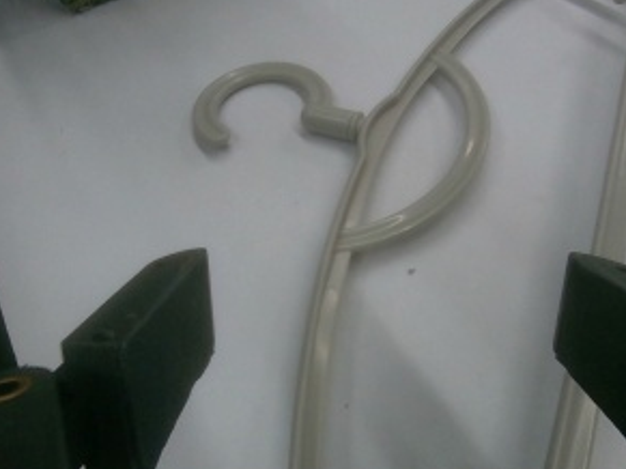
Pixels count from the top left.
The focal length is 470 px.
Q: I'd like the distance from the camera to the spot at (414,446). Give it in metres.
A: 0.142 m
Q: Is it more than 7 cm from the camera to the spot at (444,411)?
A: Yes
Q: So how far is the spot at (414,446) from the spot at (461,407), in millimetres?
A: 20 mm
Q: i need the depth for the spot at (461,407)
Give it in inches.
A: 5.8 in
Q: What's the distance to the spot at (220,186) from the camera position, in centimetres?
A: 20.4 cm
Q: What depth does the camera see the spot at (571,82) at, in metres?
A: 0.219 m
